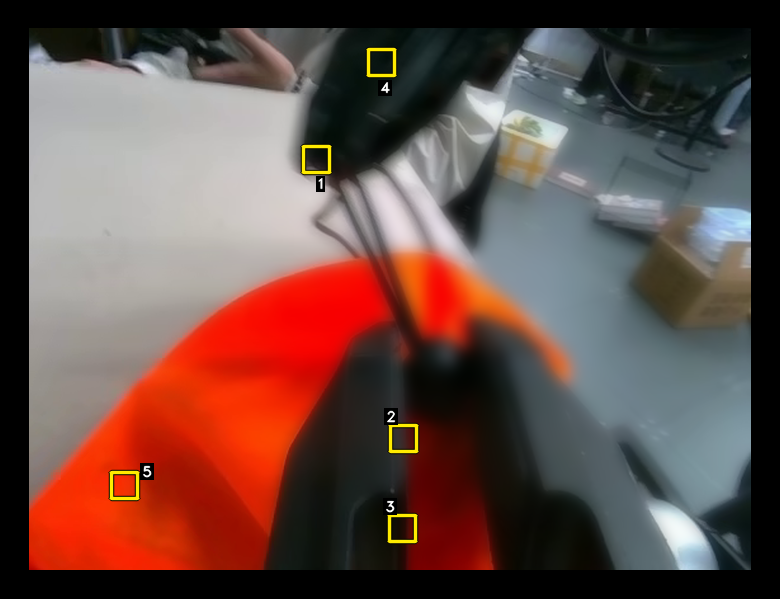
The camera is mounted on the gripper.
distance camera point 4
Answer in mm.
114 mm

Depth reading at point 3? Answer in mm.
60 mm

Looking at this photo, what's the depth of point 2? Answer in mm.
66 mm

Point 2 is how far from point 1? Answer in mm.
72 mm

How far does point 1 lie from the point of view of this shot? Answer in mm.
114 mm

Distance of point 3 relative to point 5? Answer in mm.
130 mm

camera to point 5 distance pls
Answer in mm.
155 mm

